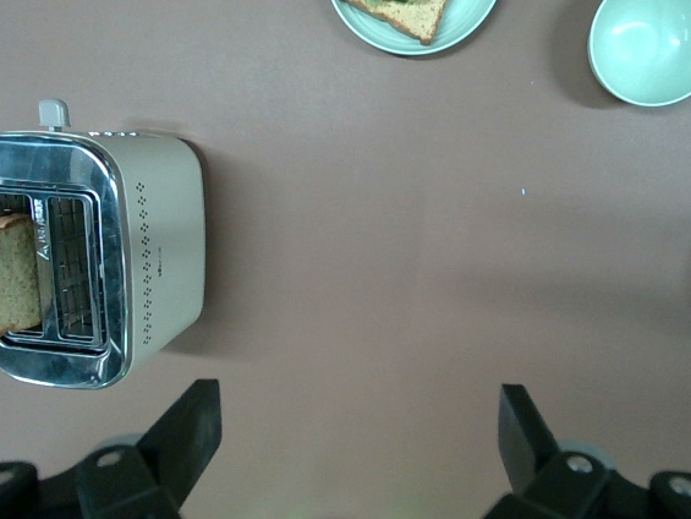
### How much further along its pointing direction must the tool tip go to reach the level of the toaster near x=113, y=200?
270 millimeters along the approach axis.

### The toaster near x=113, y=200, left or right of the fingertips, and how much?
About 242 millimeters to the left.

### Is moving up or moving down in the wrist cam view what aims the gripper at the toaster near x=113, y=200?
Up, in its own frame.

